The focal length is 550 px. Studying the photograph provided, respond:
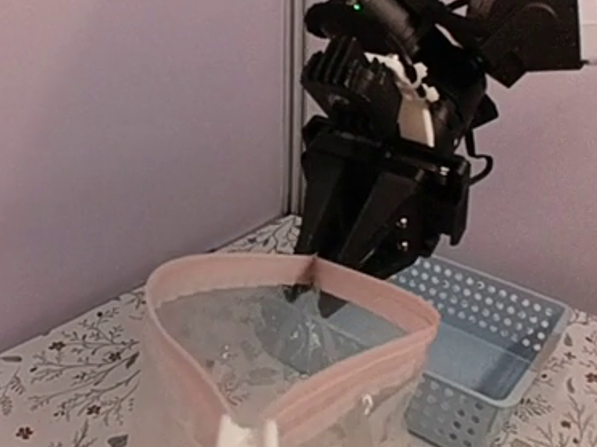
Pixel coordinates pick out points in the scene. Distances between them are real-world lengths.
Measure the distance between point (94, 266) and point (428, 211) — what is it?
0.51m

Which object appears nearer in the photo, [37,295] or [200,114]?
[37,295]

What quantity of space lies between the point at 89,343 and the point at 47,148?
0.23 m

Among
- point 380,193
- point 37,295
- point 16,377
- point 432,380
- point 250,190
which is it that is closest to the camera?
point 380,193

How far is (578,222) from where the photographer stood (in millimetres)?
736

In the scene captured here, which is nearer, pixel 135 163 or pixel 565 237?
pixel 135 163

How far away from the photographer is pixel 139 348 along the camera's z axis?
598mm

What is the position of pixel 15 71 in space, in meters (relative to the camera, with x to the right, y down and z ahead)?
(-0.296, -0.163, 0.511)

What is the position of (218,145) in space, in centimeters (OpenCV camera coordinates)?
(-12.1, -11.8, 81.9)

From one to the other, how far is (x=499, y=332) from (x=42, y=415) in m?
0.52

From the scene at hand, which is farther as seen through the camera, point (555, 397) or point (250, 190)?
point (250, 190)

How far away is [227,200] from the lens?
2.858 feet

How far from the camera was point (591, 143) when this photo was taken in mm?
693

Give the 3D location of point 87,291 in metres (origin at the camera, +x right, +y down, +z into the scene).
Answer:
(-0.274, 0.091, 0.677)

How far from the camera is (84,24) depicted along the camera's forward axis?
0.57 meters

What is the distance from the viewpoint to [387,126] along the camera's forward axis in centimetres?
28.9

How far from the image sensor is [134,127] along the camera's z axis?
67.2cm

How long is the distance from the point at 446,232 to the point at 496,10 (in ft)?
0.46

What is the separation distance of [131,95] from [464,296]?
48.1cm

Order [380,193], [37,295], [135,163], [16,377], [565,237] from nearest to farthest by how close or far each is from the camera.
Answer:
[380,193], [16,377], [37,295], [135,163], [565,237]

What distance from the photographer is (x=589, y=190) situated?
715 mm

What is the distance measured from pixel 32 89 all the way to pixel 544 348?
591 mm

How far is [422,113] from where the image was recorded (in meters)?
0.30
